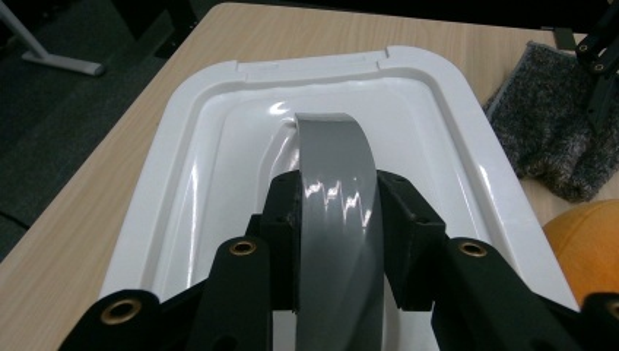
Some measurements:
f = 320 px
**how much behind the grey handle at pixel (x=336, y=182) is point (x=349, y=97)
A) 21.4 cm B) 12.2 cm**
B) 12.2 cm

**So how much further back is the white lid at pixel (x=219, y=132) than point (x=472, y=212), then?
A) 2.1 cm B) 4.9 cm C) 1.4 cm D) 3.2 cm**
B) 4.9 cm

**please estimate depth for point (x=177, y=81)
A) 93.5 cm B) 42.5 cm C) 19.3 cm**
B) 42.5 cm

**Could you estimate how far point (x=72, y=198) is from the camera?
A) 95.2 cm B) 67.1 cm C) 47.2 cm D) 33.3 cm**
D) 33.3 cm

**So how far is the white lid at pixel (x=219, y=132) from the grey handle at pixel (x=336, y=182)?
A) 6.5 cm B) 14.1 cm C) 9.6 cm**
B) 14.1 cm

**ok so point (x=45, y=47) and point (x=101, y=138), which one is further away from the camera in this shot
A) point (x=45, y=47) B) point (x=101, y=138)**
A) point (x=45, y=47)

**Estimate, in the real 3D scene, the distance from point (x=349, y=97) to point (x=589, y=258).
A) 16.5 cm B) 8.0 cm**
A) 16.5 cm

**Could you estimate how far point (x=589, y=258) is from the camera?
A) 17.2 cm B) 27.4 cm**
A) 17.2 cm

